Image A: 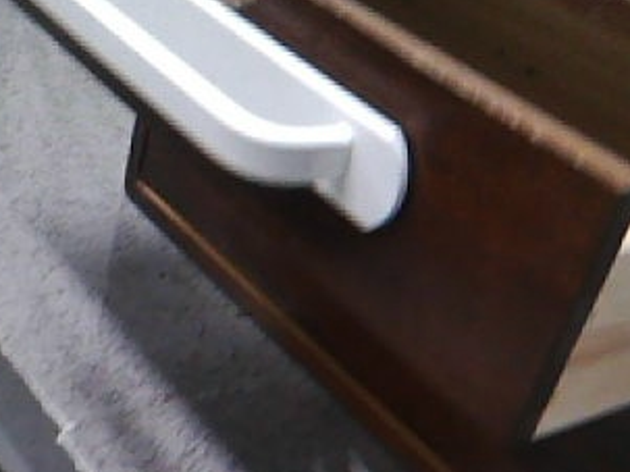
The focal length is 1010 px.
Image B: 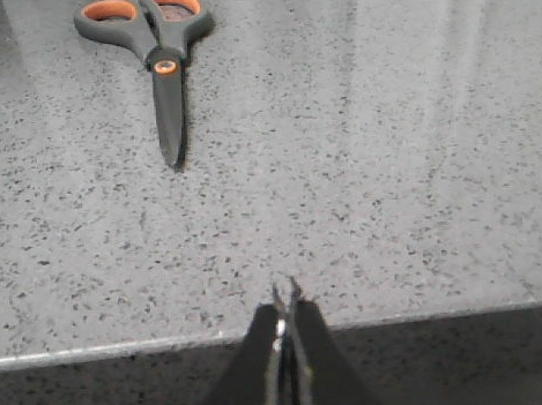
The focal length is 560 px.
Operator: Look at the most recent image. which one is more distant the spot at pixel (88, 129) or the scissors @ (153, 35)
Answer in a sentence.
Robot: The scissors @ (153, 35) is deeper.
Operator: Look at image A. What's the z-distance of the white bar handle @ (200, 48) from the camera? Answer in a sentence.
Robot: It's 32.1 centimeters away.
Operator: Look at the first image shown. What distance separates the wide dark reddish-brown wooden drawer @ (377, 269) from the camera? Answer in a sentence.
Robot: It's about 27.6 centimeters away.
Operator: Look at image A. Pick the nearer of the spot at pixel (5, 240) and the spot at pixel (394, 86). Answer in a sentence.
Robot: Pretty sure it's the spot at pixel (394, 86).
